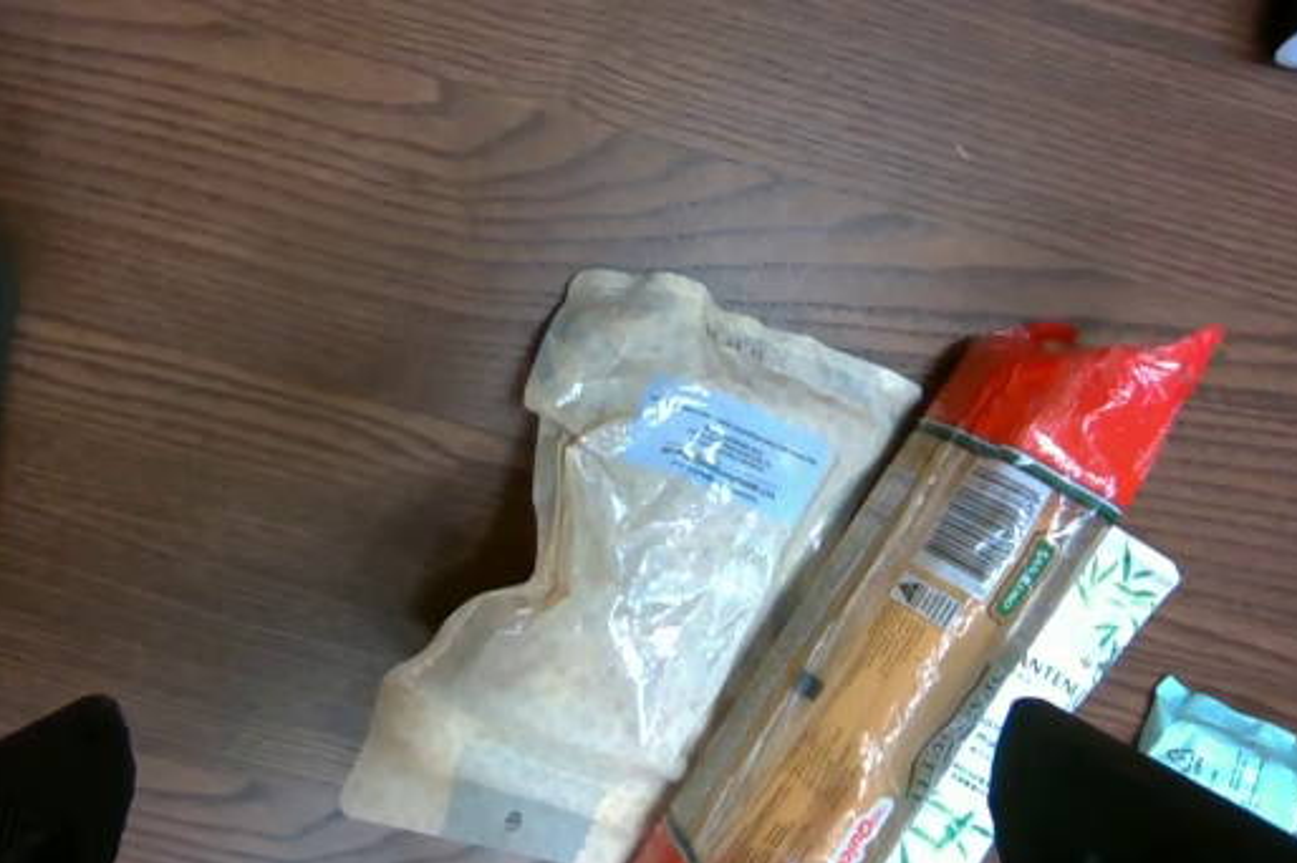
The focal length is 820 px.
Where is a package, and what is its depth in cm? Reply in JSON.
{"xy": [715, 425], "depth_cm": 28.3}
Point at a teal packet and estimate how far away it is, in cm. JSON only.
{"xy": [1227, 748], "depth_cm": 33.4}
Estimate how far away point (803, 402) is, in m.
0.295
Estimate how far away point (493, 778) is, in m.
0.294
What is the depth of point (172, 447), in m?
0.315
